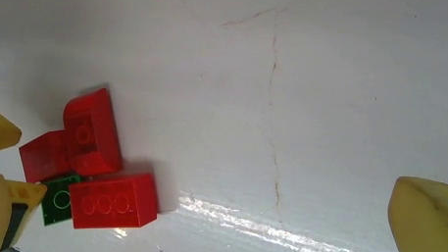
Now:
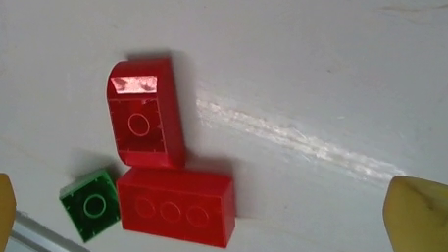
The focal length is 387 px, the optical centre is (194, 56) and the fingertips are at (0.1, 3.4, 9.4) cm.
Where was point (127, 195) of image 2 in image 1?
[76, 196]
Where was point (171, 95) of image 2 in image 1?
[106, 114]
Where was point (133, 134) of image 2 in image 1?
[79, 143]
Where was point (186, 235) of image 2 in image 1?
[115, 222]
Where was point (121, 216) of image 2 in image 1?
[72, 215]
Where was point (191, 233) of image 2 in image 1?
[118, 220]
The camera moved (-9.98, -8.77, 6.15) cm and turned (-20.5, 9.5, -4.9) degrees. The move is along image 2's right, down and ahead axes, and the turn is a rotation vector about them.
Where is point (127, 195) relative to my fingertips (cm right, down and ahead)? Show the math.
Match in image 1: (76, 196)
Lens distortion: small
Without the rotation = (76, 196) rotated by (20.5, -9.5, 4.9) degrees = (4, 43)
Shift in y = 43 - 195 = -152 px
Pixels from centre = 43 - 56 = -13 px
Depth = (focal length * move down - pixels from centre * move ahead) / shift = (387 * (-8.77) - (-13) * 6.15) / (-152) = (-3393.99 - (-79.95)) / (-152) = -3314.04 / (-152) = 21.8 cm
Right of the camera = (x - centre x) * depth / focal length = (127 - 194) * 21.8 / 387 = -3.8 cm
Down from the camera = (y - centre y) * depth / focal length = (195 - 56) * 21.8 / 387 = 7.8 cm
From the fingertips = (right, down, depth) - fingertips = (-3.8, 7.8, 21.8) - (0.1, 3.4, 9.4) = (-3.9, 4.4, 12.4) cm
Between the fingers? no
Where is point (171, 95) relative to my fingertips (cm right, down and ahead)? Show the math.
Match in image 1: (106, 114)
Lens distortion: small
Without the rotation = (106, 114) rotated by (20.5, -9.5, 4.9) degrees = (34, -38)
Shift in x = 34 - 171 = -137 px
Pixels from centre = 34 - 194 = -160 px
Depth = (focal length * move right - pixels from centre * move ahead) / shift = (387 * (-9.98) - (-160) * 6.15) / (-137) = (-3862.26 - (-984)) / (-137) = -2878.26 / (-137) = 21.0 cm
Right of the camera = (x - centre x) * depth / focal length = (171 - 194) * 21.0 / 387 = -1.2 cm
Down from the camera = (y - centre y) * depth / focal length = (95 - 56) * 21.0 / 387 = 2.1 cm
From the fingertips = (right, down, depth) - fingertips = (-1.2, 2.1, 21.0) - (0.1, 3.4, 9.4) = (-1.3, -1.3, 11.6) cm
Between the fingers? no
